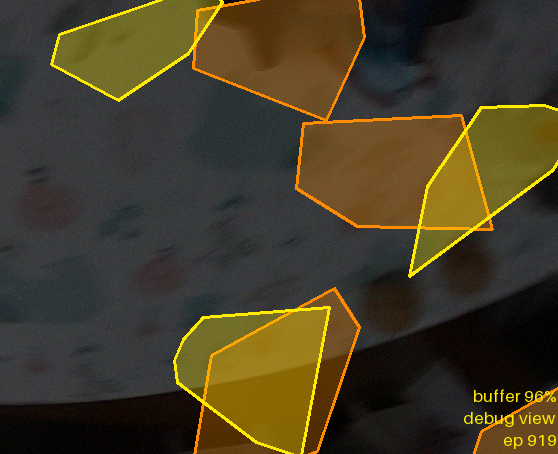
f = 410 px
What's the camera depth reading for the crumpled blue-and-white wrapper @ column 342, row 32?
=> Roughly 118 mm.
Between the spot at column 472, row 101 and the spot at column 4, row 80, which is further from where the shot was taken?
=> The spot at column 472, row 101.
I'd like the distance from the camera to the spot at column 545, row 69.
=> Roughly 186 mm.
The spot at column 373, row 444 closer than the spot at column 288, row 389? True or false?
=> False.
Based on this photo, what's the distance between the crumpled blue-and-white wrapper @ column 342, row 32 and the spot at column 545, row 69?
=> Roughly 151 mm.
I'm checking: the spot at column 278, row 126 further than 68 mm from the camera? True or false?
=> True.
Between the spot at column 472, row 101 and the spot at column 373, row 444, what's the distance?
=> Roughly 1856 mm.
